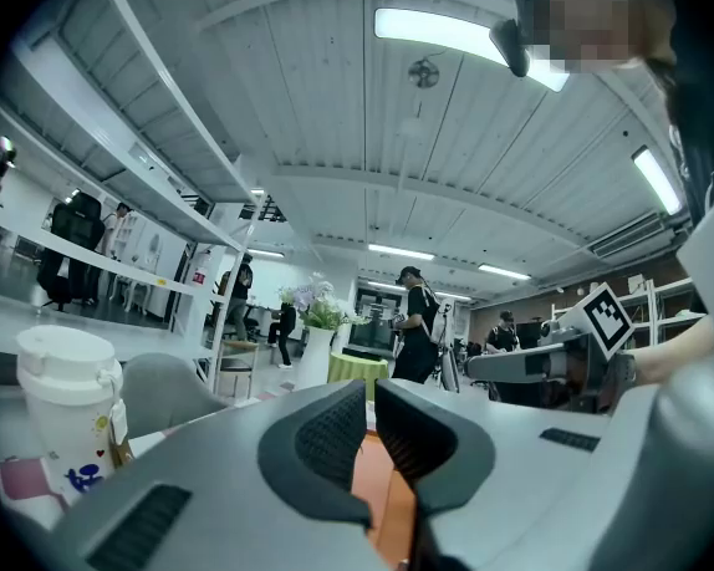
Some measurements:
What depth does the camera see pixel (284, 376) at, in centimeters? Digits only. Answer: 282.6
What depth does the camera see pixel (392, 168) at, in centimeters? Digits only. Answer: 206.1
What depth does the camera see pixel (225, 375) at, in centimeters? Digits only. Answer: 142.3
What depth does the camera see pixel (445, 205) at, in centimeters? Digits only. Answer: 243.0
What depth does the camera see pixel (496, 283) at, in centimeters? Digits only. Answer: 407.0
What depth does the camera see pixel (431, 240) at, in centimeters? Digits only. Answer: 344.9
